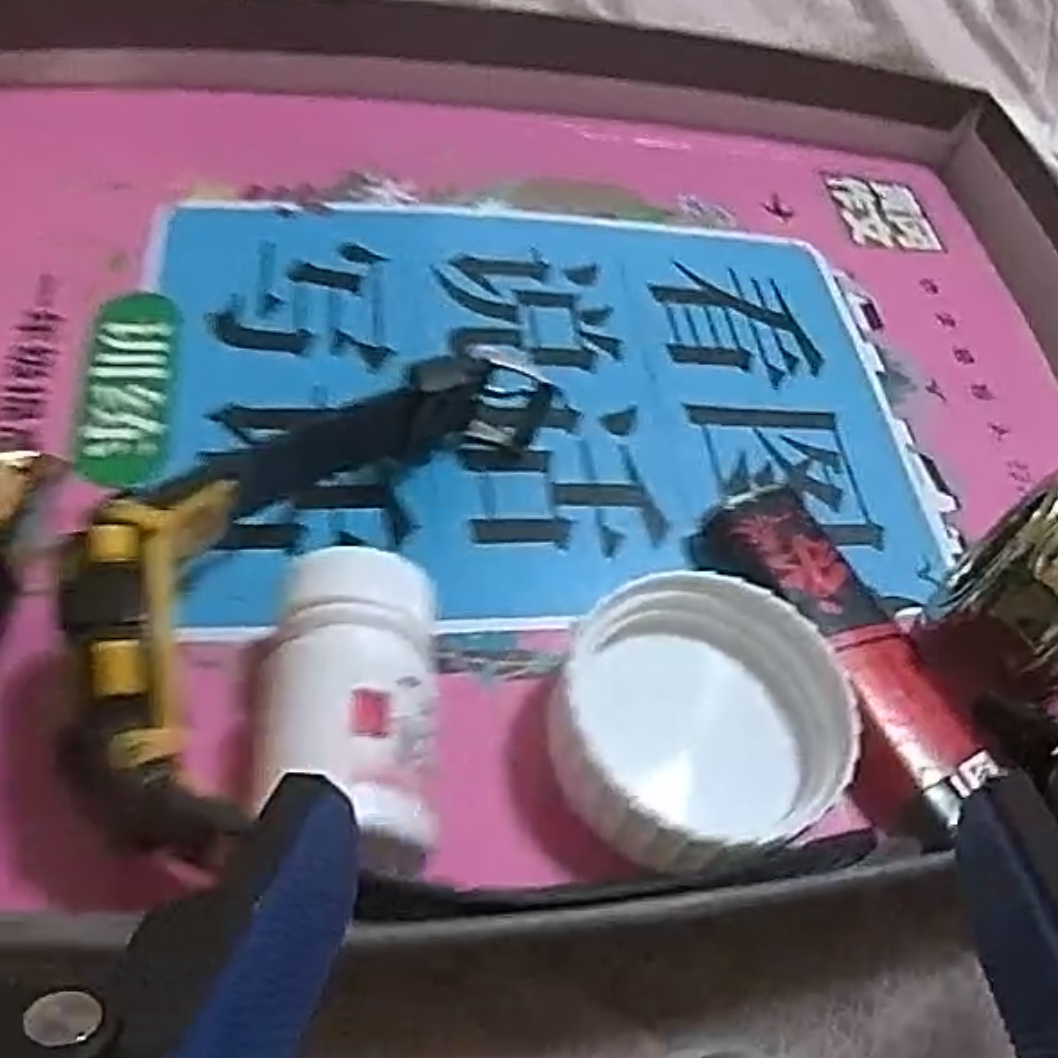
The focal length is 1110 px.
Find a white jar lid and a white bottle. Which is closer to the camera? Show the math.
White jar lid: pixel (699, 719), depth: about 18.2 cm
White bottle: pixel (349, 670), depth: about 15.0 cm
Compare the depths: 15.0 < 18.2
Answer: white bottle
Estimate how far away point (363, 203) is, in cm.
24.8
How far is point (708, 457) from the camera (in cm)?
23.1
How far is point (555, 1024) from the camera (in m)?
0.165
